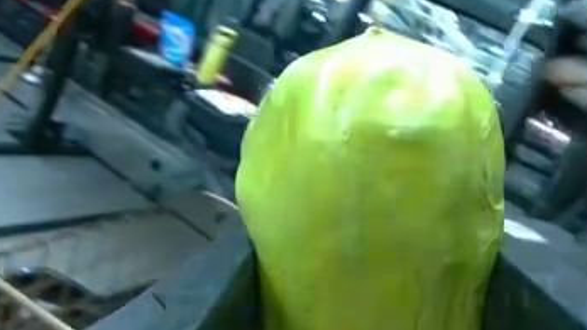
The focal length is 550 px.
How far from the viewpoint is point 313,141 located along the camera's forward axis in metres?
0.086

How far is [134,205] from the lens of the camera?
2.691 metres

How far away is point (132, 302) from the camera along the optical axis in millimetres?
75

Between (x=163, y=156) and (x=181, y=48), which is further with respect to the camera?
(x=163, y=156)

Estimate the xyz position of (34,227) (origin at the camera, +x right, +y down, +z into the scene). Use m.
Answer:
(-0.997, 0.241, 2.157)

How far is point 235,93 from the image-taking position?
2205mm

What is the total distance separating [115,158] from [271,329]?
3.163 metres

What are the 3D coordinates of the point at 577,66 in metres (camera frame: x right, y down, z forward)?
(0.113, -0.039, 0.211)

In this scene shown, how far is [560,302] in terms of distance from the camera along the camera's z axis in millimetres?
70

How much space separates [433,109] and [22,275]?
0.445 metres

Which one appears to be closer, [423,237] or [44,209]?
[423,237]

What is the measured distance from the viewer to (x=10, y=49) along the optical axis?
3.852 m

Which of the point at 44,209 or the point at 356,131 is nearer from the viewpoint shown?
the point at 356,131

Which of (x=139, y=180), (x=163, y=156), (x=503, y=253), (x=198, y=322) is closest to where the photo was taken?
(x=198, y=322)

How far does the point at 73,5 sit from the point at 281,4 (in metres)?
1.696

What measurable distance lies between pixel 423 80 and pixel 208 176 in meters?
3.165

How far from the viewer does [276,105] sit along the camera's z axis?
9.4 cm

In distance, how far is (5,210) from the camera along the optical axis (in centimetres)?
218.8

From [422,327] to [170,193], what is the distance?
2885 mm

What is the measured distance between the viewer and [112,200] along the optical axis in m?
2.636

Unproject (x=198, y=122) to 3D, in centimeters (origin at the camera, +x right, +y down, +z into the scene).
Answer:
(-50.1, -22.6, 294.2)

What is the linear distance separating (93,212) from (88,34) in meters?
0.779

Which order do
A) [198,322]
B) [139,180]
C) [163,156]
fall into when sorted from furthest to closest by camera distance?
[163,156] > [139,180] > [198,322]
